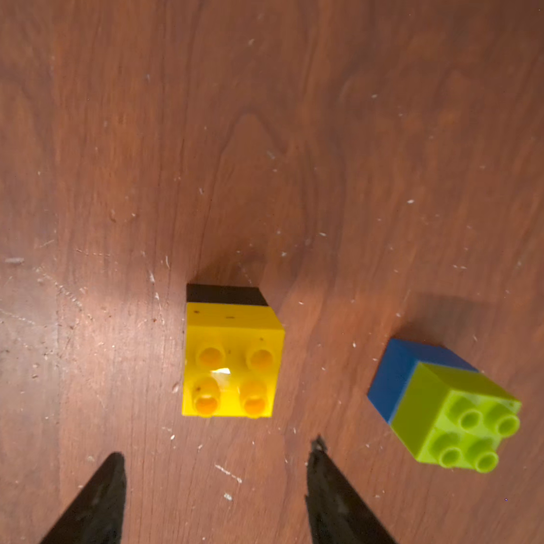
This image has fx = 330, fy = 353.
In the approach direction, what's the distance between the fingertips and the lime green square plastic brick (metres)?
=> 0.025 m.
Before grasping the lime green square plastic brick, does the gripper need to go left? (yes/no)
=> No.
